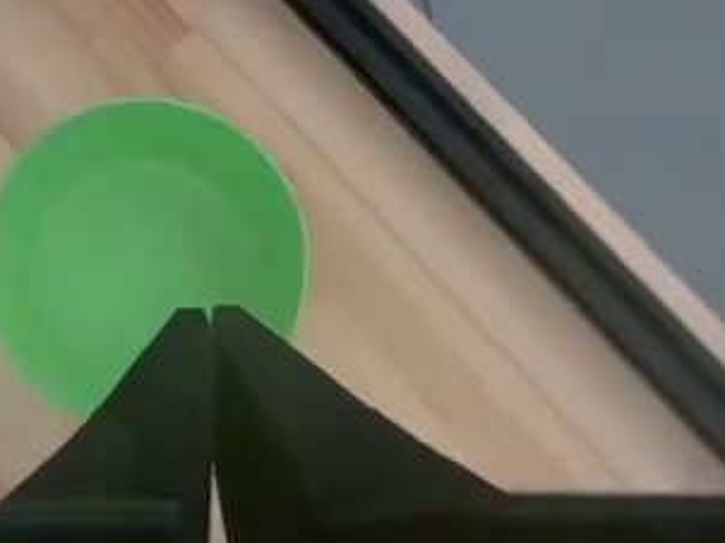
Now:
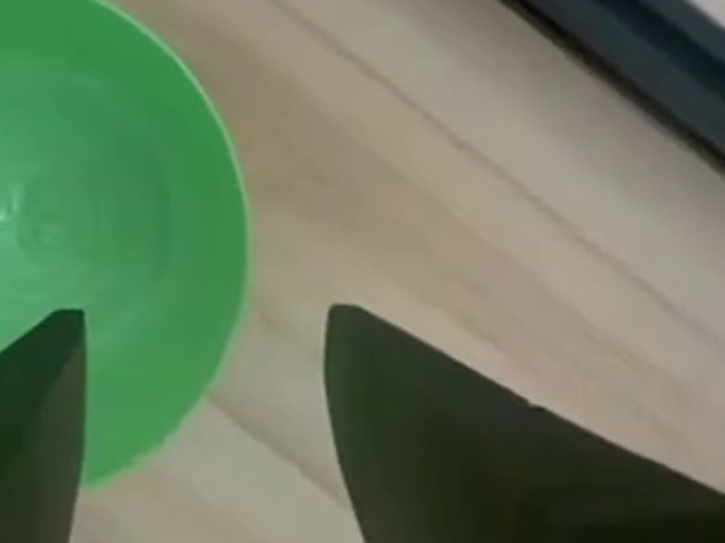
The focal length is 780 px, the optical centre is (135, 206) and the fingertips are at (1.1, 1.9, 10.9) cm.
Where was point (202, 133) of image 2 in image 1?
[290, 242]
